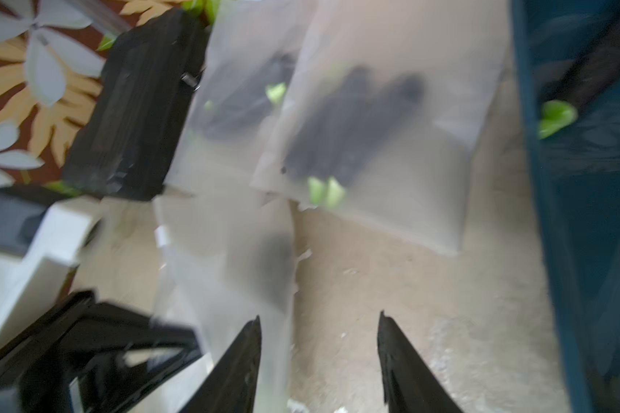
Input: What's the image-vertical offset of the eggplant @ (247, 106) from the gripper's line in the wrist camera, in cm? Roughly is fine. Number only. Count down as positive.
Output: -3
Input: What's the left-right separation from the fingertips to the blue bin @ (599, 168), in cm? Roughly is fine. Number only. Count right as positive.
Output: 22
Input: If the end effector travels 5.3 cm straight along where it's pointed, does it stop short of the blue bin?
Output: yes
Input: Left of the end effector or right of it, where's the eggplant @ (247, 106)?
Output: left
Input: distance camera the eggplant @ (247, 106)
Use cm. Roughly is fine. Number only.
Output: 37
